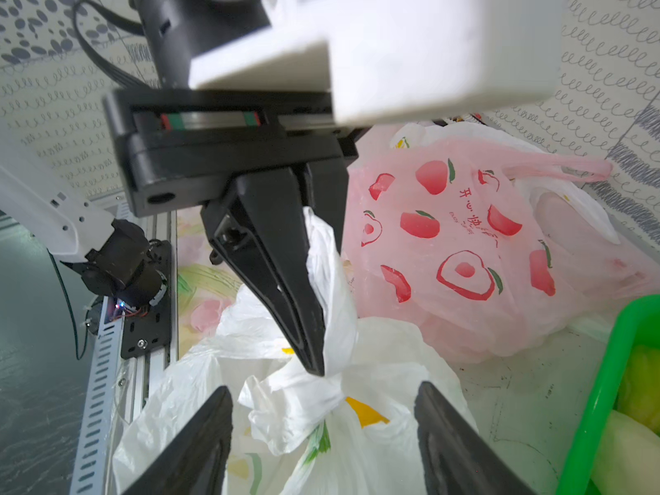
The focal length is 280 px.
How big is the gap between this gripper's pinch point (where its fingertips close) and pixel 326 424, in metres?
0.041

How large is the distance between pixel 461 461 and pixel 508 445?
0.340 m

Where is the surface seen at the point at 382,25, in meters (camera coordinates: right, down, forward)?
(0.007, -0.030, 0.040)

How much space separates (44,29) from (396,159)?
1.918ft

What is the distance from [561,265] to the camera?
351 millimetres

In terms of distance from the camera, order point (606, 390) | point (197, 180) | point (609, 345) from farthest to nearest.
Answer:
point (609, 345), point (606, 390), point (197, 180)

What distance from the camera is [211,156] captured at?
0.269ft

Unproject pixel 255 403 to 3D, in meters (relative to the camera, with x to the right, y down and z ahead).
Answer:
(-0.034, 0.066, 0.126)

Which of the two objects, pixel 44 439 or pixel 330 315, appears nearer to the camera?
pixel 330 315

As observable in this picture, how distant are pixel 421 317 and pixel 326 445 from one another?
0.241m

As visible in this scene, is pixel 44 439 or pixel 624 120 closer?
pixel 44 439

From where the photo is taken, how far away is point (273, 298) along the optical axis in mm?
123

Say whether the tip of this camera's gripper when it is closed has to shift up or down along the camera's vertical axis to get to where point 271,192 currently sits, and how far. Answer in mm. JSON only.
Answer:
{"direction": "up", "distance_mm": 66}

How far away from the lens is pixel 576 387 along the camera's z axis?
34.4cm

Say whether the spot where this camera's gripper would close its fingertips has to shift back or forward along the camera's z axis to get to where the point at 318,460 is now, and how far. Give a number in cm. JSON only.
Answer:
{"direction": "forward", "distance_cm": 2.8}

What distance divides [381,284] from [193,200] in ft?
0.926

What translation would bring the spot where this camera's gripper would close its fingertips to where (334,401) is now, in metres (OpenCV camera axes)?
(0.005, 0.010, 0.019)

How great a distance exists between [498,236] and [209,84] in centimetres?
38.9

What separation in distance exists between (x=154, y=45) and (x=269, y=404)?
0.150m

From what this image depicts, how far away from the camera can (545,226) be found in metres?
0.470

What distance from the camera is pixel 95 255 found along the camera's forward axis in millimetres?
339

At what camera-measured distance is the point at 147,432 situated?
0.129m

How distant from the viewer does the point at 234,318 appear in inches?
5.88

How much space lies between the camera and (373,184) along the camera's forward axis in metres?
0.440

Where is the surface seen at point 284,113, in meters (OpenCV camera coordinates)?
(-0.017, -0.046, 0.101)

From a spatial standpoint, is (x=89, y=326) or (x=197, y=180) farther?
(x=89, y=326)

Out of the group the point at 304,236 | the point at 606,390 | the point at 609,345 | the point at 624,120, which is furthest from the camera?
the point at 624,120
